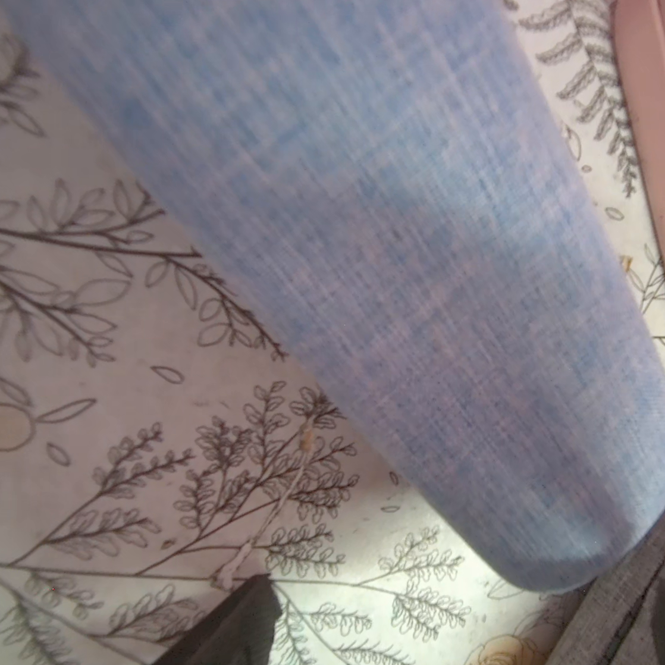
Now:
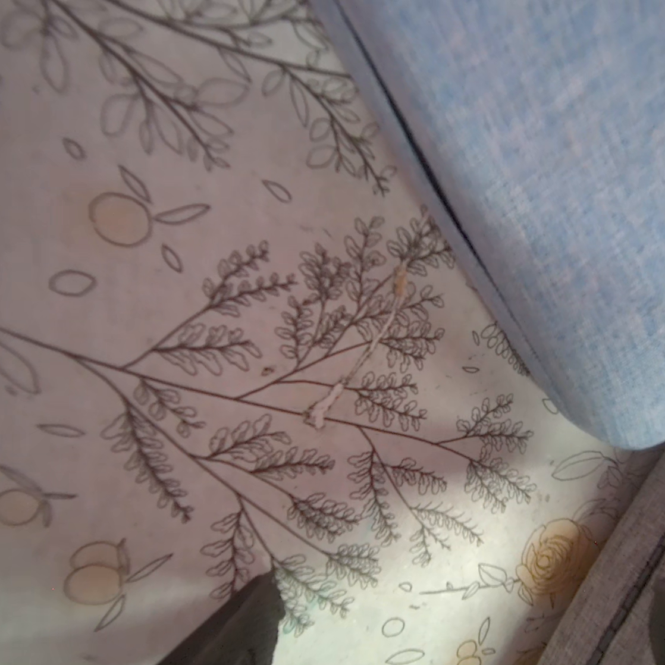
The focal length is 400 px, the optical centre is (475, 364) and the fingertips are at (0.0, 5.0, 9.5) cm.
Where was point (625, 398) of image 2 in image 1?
[532, 560]
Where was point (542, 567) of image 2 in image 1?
out of view
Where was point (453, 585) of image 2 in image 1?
out of view
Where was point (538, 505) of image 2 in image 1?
[474, 627]
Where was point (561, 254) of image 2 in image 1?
[440, 449]
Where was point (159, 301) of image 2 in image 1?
[46, 496]
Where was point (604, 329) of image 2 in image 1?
[497, 508]
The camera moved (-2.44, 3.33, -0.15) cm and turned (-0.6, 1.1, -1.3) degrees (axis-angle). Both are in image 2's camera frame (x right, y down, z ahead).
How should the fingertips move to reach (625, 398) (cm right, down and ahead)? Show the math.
Match in image 1: (532, 560)
Lens distortion: small
Corrected for the turn = (532, 560) rotated by (0.6, -1.1, 1.3) degrees = (520, 556)
Shift in y = 556 − 398 = 158 px
Pixels from centre = 556 − 364 = 192 px
Depth = (focal length × move down − pixels from centre × move ahead) ÷ shift = (400 × 3.33 − 192 × (-0.15)) ÷ 158 = (1332 − (-28.8)) ÷ 158 = 1360.8 ÷ 158 = 8.6 cm
Right of the camera = (x − centre x) × depth ÷ focal length = (625 − 475) × 8.6 ÷ 400 = 3.2 cm
Down from the camera = (y − centre y) × depth ÷ focal length = (398 − 364) × 8.6 ÷ 400 = 0.7 cm
From the fingertips = (right, down, depth) − fingertips = (3.2, 0.7, 8.6) − (0.0, 5.0, 9.5) = (3.2, -4.3, -0.9) cm
If I closed now, would that point be between the fingertips? no
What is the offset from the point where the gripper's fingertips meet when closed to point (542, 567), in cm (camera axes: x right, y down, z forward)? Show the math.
Match in image 1: out of view, so can't triangulate
Estimated depth ≈ 13.2 cm
Right of the camera ≈ 2.2 cm
Down from the camera ≈ 6.3 cm
From the fingertips = (right, down, depth) − fingertips = (2.2, 6.3, 13.2) − (0.0, 5.0, 9.5) = (2.2, 1.3, 3.7) cm
If I closed now, would that point be between the fingertips? no
